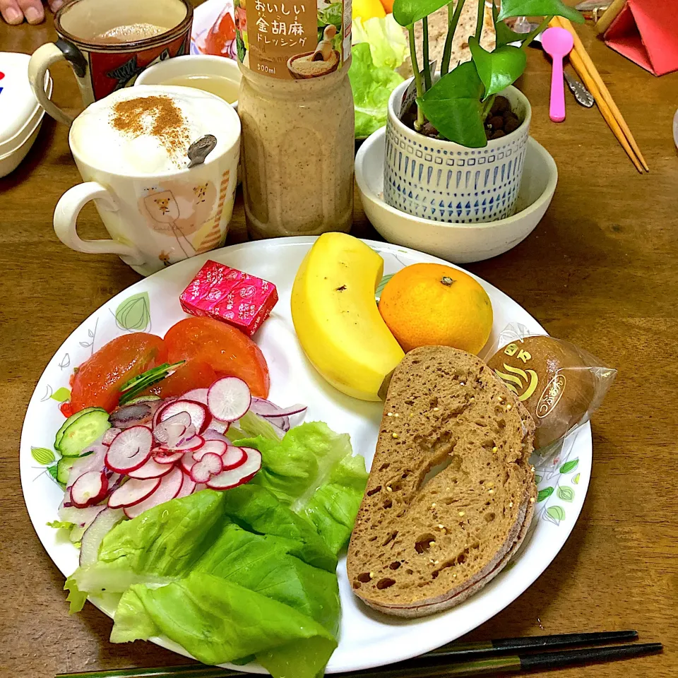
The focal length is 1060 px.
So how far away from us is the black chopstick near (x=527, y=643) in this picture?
44.9 cm

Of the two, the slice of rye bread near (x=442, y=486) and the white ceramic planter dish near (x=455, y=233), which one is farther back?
the white ceramic planter dish

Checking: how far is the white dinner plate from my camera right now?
53.0 cm

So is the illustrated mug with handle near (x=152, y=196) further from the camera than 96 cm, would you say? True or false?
false

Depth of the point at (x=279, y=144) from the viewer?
56.1 cm

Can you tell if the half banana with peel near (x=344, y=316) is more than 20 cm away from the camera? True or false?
true

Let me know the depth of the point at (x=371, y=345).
52.3 cm

